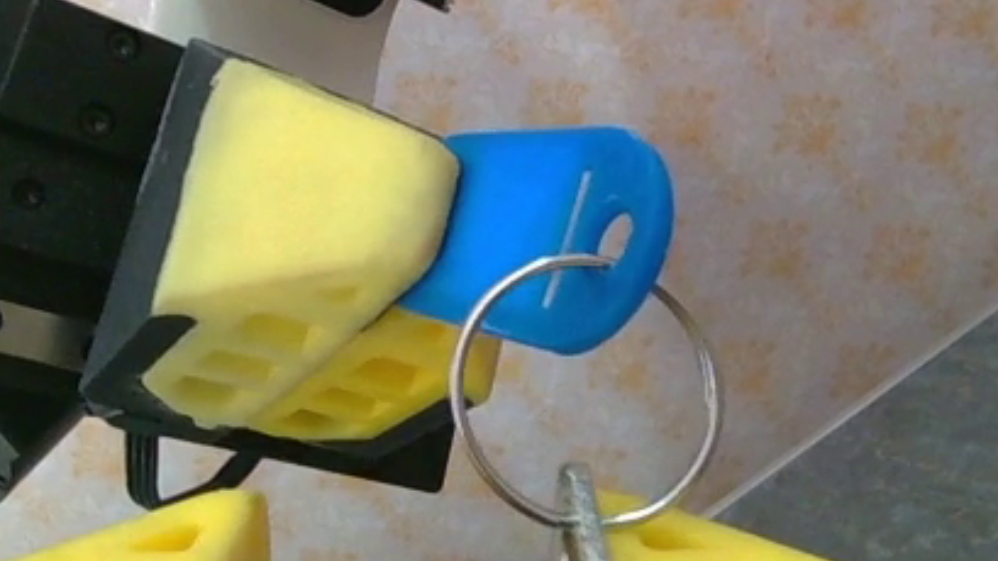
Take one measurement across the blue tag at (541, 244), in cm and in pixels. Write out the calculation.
Real size ≈ 2.2 cm
Edges: (515, 339), (574, 130)
Size in pixels = √((574 - 515)² + (339 - 130)²) = 217 px
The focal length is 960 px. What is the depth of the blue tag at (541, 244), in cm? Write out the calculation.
Depth = focal length × real size / size in pixels = 960 × 2.2 / 217 = 9.7 cm
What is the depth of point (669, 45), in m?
0.691
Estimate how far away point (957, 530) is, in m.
0.509
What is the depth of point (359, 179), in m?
0.113
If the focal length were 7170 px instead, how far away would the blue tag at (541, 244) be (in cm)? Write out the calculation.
Depth = focal length × real size / size in pixels = 7170 × 2.2 / 217 = 72.7 cm
